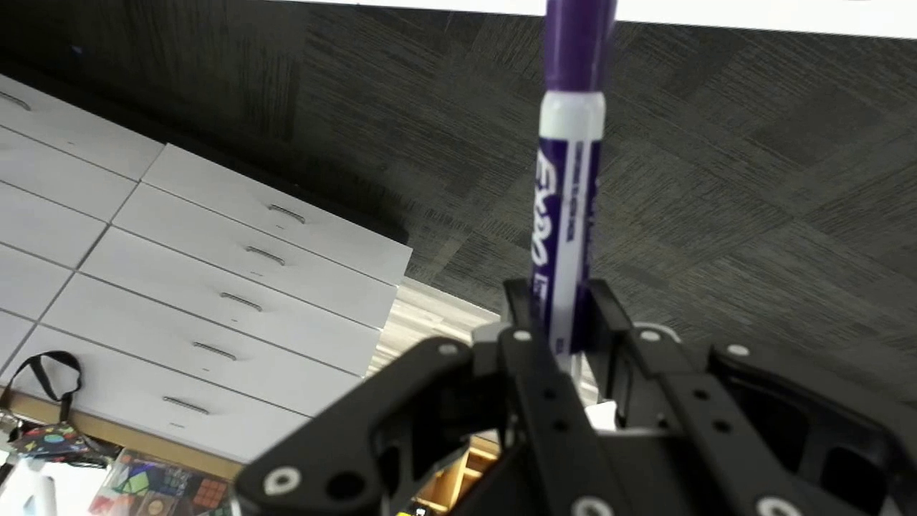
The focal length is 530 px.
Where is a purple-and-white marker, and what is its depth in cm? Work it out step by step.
Pixel: (577, 151)
Edge pixels: (535, 183), (594, 189)
Span in pixels = √((594 - 535)² + (189 - 183)²) = 59 px
True span ≈ 1.6 cm
Distance = focal length · true span / span in pixels = 530 · 1.6 / 59 = 14.4 cm
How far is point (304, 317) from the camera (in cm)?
145.8
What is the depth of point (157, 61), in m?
1.368
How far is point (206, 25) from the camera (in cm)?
123.1
